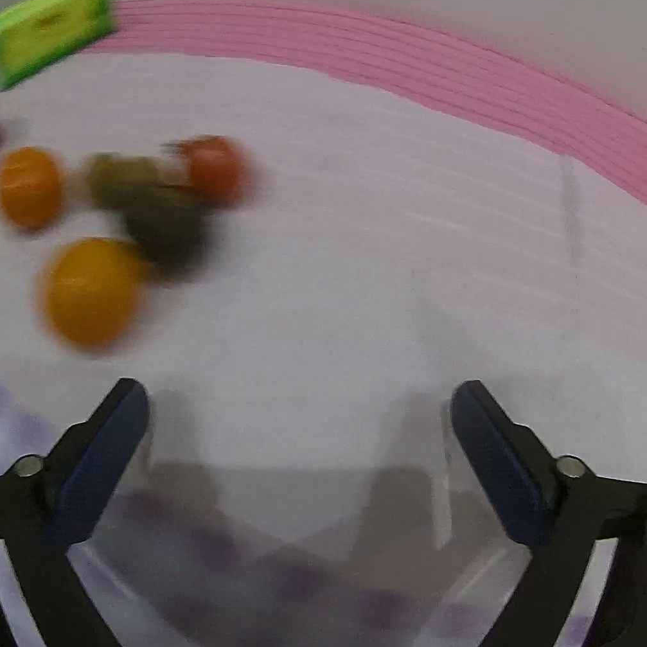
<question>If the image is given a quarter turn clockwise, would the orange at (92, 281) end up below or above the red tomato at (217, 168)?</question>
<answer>Above</answer>
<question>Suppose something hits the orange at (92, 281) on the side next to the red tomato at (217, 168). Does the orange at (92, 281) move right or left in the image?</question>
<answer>Left</answer>
